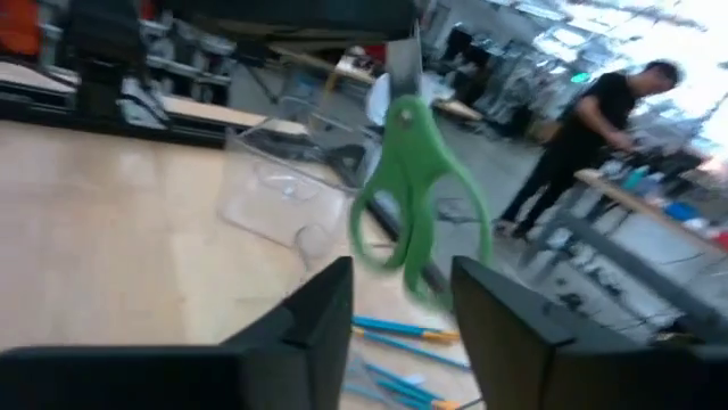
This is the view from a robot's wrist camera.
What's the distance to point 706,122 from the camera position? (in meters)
2.732 meters
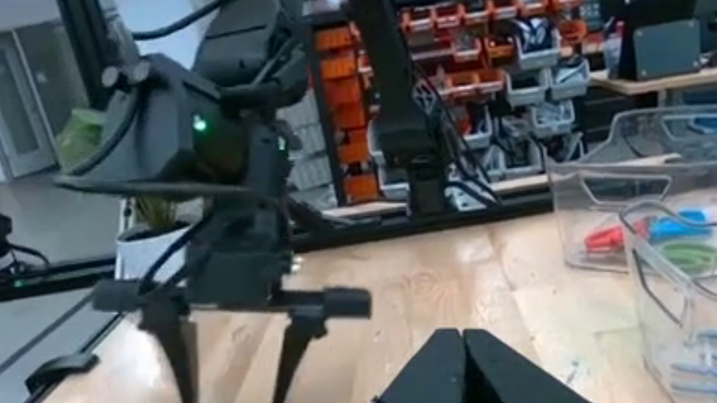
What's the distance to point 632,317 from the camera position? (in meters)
0.460 meters
